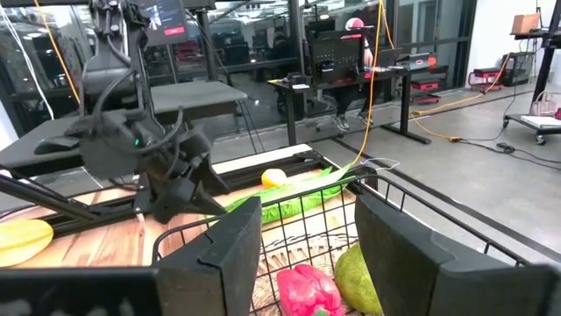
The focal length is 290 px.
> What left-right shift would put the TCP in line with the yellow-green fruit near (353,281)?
0.064 m to the right, roughly.
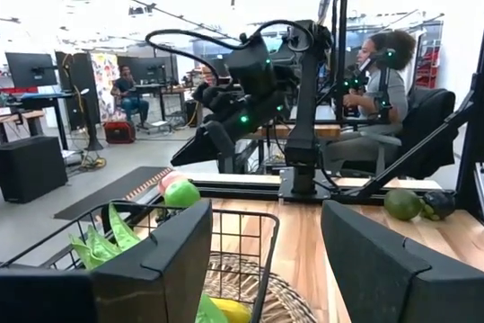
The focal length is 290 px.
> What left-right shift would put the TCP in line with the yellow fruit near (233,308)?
0.027 m to the left, roughly.
